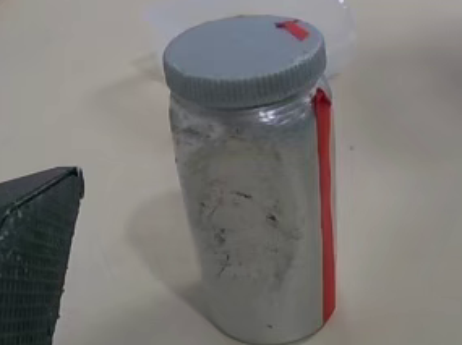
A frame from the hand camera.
* **gripper opening for the jar at (250, 97):** 4 centimeters
* **the jar at (250, 97) overall length:** 10 centimeters
